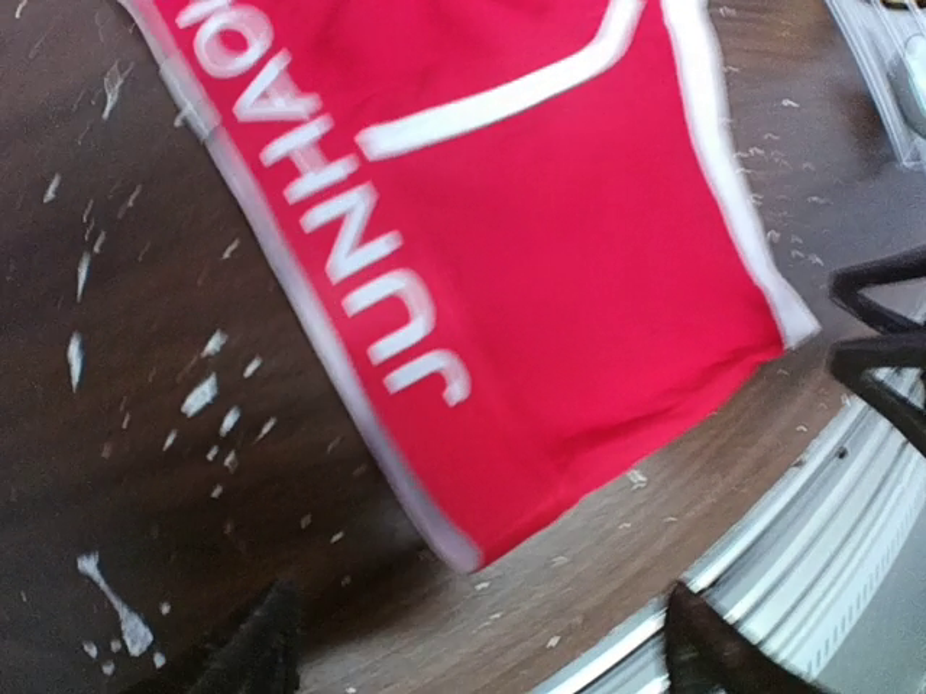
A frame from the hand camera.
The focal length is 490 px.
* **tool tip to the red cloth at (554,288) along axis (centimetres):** 8
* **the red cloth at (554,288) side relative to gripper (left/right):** right
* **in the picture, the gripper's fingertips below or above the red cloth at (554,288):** below
